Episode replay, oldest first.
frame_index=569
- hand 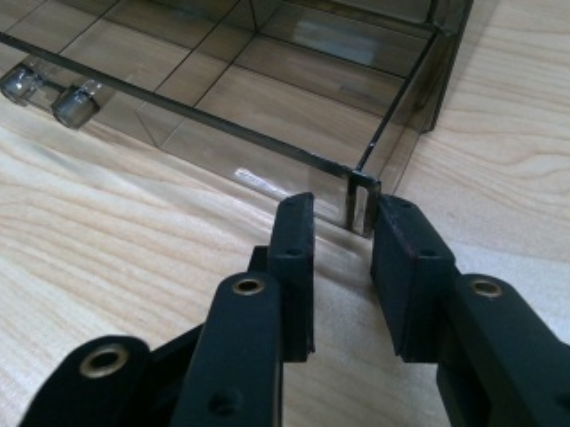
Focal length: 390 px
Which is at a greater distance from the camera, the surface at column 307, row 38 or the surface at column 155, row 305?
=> The surface at column 307, row 38
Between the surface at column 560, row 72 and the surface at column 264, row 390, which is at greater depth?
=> The surface at column 560, row 72
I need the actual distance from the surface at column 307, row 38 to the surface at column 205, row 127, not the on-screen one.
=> Approx. 3.3 inches
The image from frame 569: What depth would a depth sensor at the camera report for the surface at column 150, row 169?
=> Approx. 5.4 inches
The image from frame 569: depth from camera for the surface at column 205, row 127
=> Approx. 3.9 inches
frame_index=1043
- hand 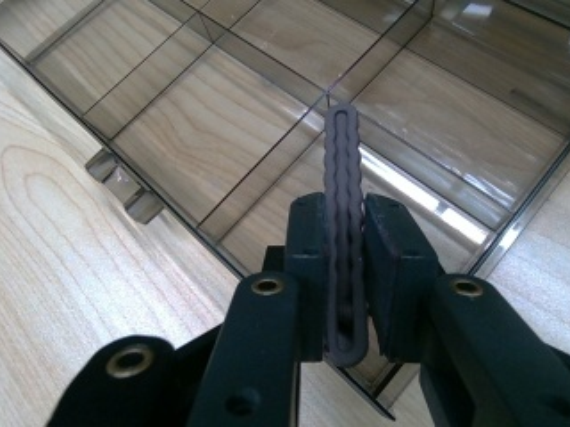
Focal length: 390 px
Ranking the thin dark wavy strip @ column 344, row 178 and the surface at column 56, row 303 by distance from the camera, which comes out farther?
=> The surface at column 56, row 303
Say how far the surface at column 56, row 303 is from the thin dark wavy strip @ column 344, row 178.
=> Approx. 4.6 inches
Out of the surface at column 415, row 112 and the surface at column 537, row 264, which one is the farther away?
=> The surface at column 415, row 112
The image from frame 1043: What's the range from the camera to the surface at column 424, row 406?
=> Approx. 4.4 inches
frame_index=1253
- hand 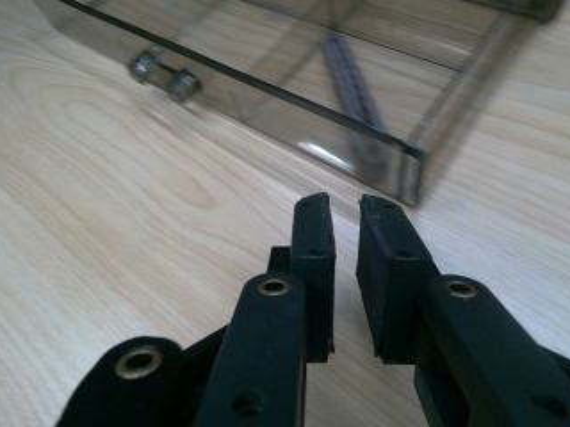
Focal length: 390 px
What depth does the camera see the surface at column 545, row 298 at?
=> Approx. 4.2 inches
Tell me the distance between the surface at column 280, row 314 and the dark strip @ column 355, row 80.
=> Approx. 4.9 inches
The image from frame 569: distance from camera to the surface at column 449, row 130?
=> Approx. 5.1 inches
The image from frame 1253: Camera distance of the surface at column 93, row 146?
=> Approx. 6.8 inches
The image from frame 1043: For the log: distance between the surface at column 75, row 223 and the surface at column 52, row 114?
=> Approx. 2.4 inches
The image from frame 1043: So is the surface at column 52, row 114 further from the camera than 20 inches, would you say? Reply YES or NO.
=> NO
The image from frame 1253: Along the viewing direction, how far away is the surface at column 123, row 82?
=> Approx. 7.6 inches
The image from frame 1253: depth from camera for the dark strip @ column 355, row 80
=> Approx. 6.3 inches
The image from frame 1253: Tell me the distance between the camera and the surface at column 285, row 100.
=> Approx. 5.0 inches
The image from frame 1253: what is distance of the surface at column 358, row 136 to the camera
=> Approx. 4.6 inches
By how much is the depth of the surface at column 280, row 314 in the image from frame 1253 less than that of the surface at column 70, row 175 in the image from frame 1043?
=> 4.2 inches
